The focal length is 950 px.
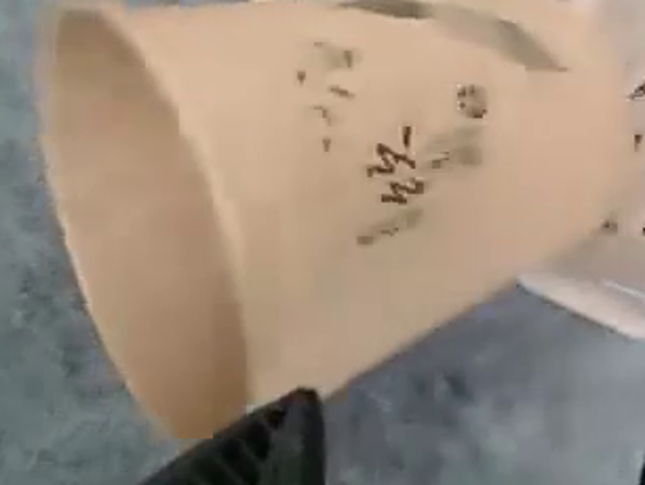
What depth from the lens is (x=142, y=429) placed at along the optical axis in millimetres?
186

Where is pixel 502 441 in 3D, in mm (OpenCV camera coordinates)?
(44, 49, 227)

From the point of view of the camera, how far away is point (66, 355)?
180 mm

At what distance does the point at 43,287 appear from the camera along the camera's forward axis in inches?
7.00

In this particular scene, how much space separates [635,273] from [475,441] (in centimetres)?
5.6

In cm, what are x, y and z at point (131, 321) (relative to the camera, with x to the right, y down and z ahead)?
(-3.4, 1.4, 17.5)

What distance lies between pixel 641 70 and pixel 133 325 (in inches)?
4.94

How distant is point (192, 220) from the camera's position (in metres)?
0.18

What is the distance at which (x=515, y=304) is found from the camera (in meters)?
0.23

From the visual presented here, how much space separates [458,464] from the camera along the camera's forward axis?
22.1 cm

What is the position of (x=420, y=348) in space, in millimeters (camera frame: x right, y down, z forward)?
(22, 25, 217)

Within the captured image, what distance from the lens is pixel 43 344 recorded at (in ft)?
0.58

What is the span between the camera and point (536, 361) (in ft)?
0.76

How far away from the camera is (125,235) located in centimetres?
17.8
